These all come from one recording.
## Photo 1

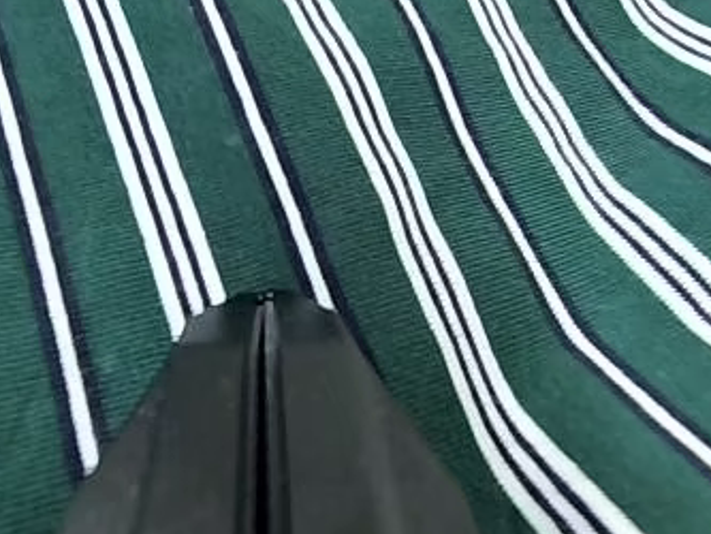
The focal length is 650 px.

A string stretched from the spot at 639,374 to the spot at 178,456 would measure 3 inches.
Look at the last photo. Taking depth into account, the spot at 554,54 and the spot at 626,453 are 3 inches apart.
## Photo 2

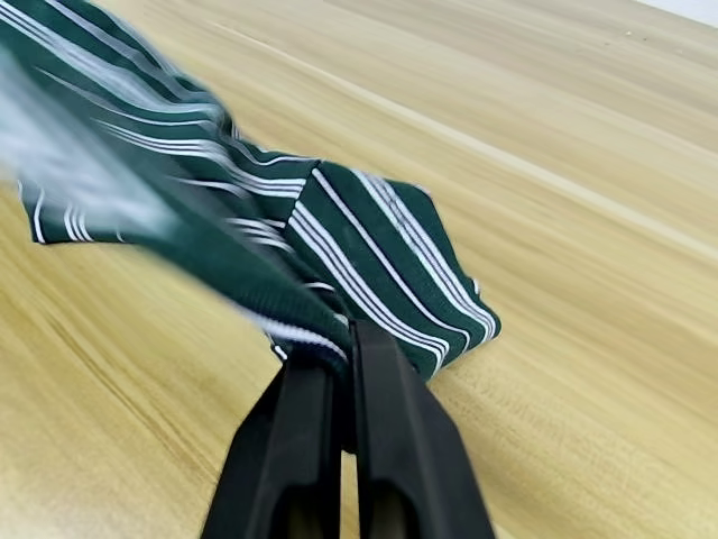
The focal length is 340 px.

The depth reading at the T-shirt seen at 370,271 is 5 inches.
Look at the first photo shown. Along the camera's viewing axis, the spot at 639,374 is 5 inches out.
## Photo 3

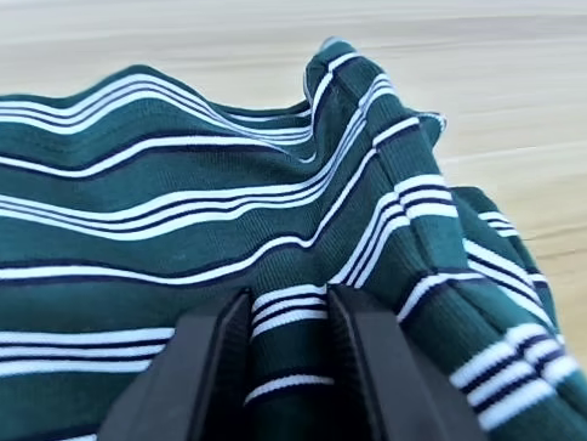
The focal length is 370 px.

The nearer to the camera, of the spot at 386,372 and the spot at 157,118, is the spot at 386,372.
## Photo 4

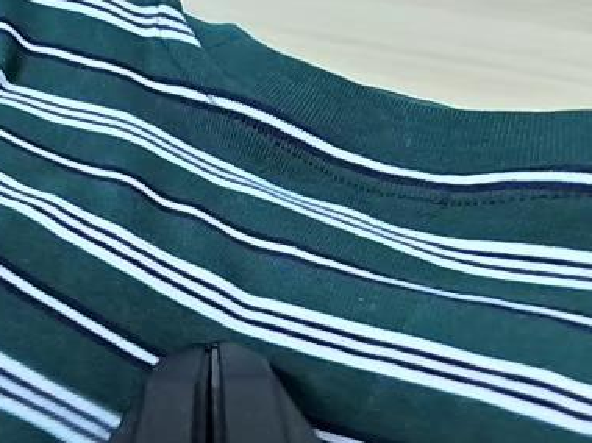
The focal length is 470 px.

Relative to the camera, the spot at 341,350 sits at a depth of 4 inches.
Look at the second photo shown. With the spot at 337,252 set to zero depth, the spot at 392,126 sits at 5 inches.
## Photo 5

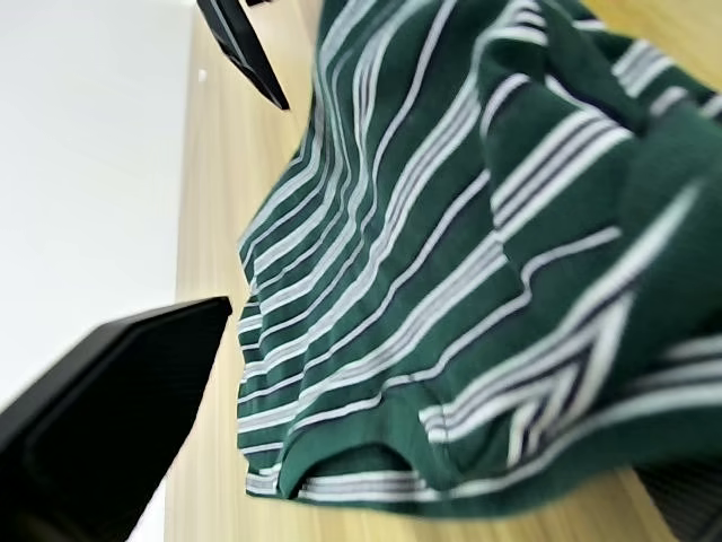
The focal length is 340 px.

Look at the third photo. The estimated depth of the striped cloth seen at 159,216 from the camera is 5 inches.
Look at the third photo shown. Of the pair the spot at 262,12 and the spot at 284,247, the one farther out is the spot at 262,12.
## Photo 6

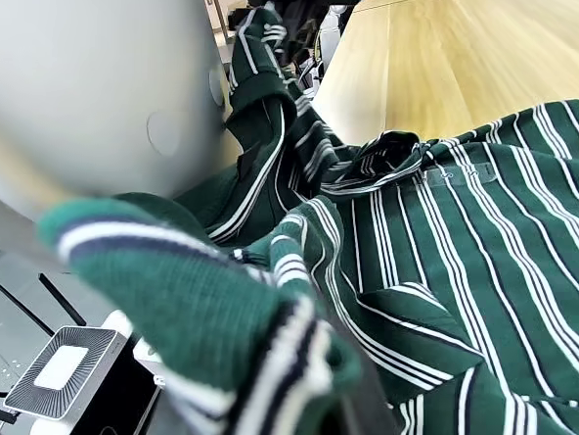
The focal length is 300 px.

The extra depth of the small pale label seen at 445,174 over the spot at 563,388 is 4 inches.
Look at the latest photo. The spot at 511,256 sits 7 inches from the camera.
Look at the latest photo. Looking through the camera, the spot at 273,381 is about 2 inches away.
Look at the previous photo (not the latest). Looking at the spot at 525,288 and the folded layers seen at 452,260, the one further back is the folded layers seen at 452,260.
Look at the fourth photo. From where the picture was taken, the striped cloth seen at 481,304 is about 4 inches away.
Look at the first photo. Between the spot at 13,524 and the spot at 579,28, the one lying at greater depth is the spot at 579,28.
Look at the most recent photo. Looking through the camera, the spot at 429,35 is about 21 inches away.
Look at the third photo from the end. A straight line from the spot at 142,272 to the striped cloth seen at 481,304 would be 3 inches long.
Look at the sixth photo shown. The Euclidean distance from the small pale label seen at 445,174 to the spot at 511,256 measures 3 inches.
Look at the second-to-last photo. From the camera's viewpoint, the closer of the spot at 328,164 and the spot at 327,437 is the spot at 327,437.
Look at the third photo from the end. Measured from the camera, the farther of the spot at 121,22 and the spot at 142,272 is the spot at 121,22.
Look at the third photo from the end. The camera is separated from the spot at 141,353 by 4 inches.
